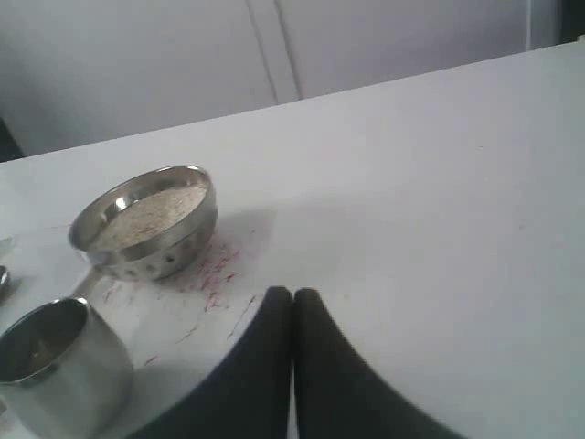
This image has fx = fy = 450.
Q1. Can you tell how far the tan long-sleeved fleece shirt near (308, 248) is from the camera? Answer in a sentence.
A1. I don't see any tan long-sleeved fleece shirt in this image.

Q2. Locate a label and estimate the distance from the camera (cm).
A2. I can't see the label here.

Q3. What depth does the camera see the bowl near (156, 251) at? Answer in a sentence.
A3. Measured from the camera, the bowl near (156, 251) is 38.7cm away.

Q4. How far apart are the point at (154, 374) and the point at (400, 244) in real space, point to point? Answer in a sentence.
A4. Measured in 3D, the distance from the point at (154, 374) to the point at (400, 244) is 22.2cm.

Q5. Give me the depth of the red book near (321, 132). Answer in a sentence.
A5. I'd need a view that shows the red book, and this one doesn't.

